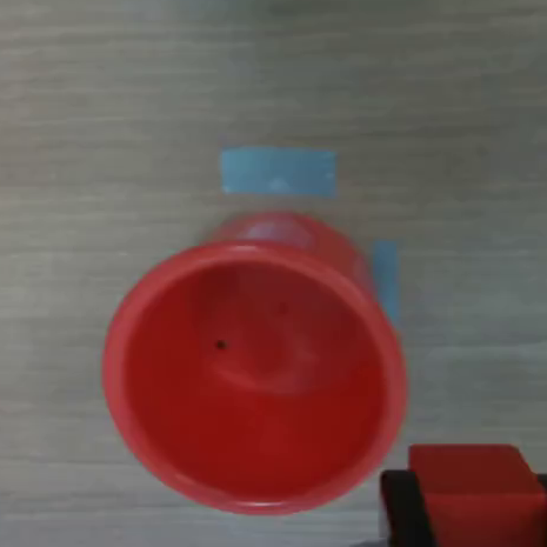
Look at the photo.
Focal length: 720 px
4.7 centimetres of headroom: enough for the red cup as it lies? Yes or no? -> no
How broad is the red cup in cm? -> 9.0 centimetres
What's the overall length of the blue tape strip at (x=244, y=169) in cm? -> Best guess, 4.4 centimetres.
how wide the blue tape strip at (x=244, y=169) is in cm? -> Probably around 1.7 centimetres.
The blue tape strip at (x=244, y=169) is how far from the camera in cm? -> 27.8 centimetres.
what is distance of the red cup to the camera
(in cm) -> 29.2 centimetres.
